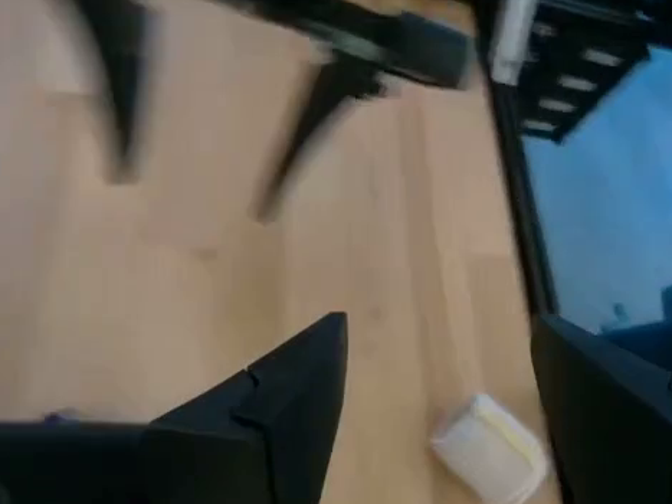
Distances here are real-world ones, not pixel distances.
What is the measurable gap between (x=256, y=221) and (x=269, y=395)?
0.281 m

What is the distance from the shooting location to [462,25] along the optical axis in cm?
48.0

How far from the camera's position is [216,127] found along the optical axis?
369 millimetres

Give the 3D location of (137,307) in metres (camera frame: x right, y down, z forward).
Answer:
(-0.123, 0.035, 0.303)

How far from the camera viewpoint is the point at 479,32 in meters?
0.481

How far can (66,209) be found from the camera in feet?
1.050

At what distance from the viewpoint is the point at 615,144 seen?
1.678 meters

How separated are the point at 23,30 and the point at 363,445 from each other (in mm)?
385

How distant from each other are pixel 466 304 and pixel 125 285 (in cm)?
23.6

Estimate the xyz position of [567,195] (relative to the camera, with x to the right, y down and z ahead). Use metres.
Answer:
(0.788, -0.193, 1.510)

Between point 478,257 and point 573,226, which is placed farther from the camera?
point 573,226

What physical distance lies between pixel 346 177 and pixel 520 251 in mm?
157

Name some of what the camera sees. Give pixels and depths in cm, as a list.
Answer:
- roll [489,451]: 27.1 cm

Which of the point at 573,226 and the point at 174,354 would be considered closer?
the point at 174,354

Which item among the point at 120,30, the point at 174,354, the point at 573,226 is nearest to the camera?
the point at 120,30

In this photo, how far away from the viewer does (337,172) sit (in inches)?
14.70

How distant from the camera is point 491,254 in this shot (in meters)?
0.370

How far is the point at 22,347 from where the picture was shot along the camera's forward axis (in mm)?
282
